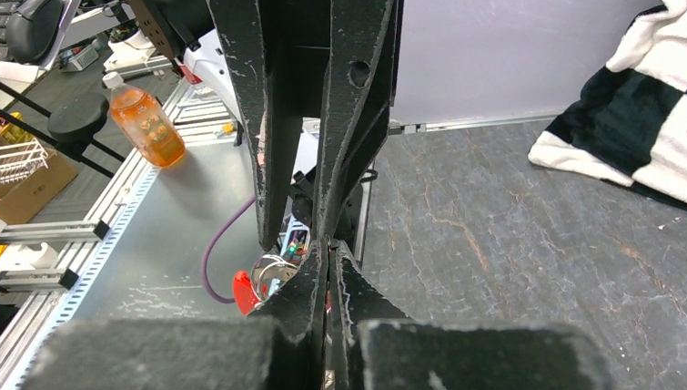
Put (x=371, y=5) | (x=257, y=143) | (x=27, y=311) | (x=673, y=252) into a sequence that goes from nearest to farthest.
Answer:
1. (x=371, y=5)
2. (x=257, y=143)
3. (x=673, y=252)
4. (x=27, y=311)

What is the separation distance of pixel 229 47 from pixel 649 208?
1.888ft

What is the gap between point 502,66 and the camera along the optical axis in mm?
699

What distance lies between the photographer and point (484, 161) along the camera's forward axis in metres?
0.636

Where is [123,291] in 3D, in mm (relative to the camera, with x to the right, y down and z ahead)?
(-359, 156, 625)

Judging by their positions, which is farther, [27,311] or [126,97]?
[126,97]

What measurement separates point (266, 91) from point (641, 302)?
0.488 meters

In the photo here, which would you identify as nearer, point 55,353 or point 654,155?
point 55,353

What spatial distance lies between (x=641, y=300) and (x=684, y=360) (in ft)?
0.220

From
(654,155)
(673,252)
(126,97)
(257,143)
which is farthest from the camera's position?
(126,97)

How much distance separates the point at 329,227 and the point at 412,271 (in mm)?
389

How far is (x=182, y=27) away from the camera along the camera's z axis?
0.422 meters

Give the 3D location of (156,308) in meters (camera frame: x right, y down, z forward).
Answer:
(-0.284, 0.173, 0.586)

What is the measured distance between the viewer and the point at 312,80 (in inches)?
7.24

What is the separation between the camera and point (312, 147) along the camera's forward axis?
1.618 ft

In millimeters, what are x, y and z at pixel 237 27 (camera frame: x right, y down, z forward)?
(-39, -61, 143)

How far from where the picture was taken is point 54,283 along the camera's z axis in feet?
2.114

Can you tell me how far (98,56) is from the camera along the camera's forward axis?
3.661m

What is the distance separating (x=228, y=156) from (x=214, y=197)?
114mm

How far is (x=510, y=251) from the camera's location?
519 mm

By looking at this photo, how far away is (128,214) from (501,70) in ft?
2.456

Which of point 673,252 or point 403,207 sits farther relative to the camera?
point 403,207

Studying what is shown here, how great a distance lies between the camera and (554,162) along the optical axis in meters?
0.588
